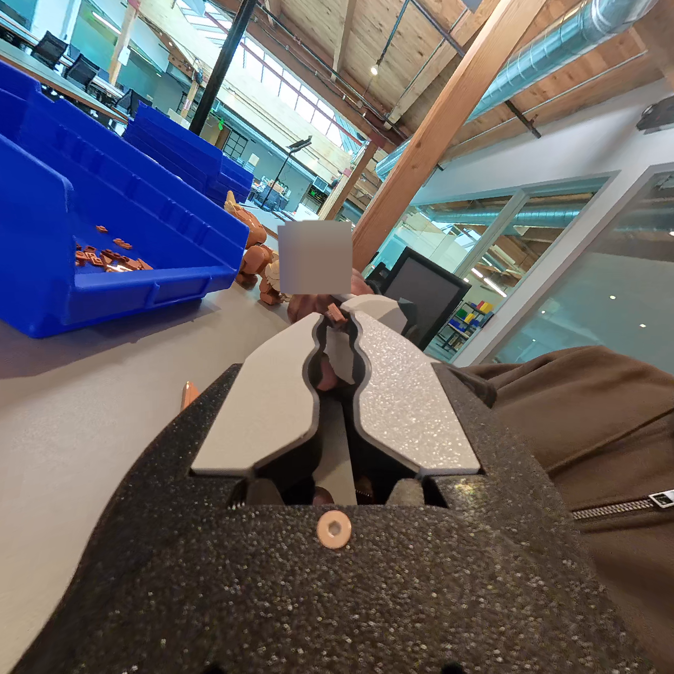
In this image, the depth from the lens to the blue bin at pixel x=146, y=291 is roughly 208 mm.
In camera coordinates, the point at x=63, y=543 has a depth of 109 mm.
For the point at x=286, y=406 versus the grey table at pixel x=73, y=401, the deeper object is the grey table at pixel x=73, y=401.
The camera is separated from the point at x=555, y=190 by 2480 mm.
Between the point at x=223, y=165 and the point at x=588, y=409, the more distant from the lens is the point at x=223, y=165.
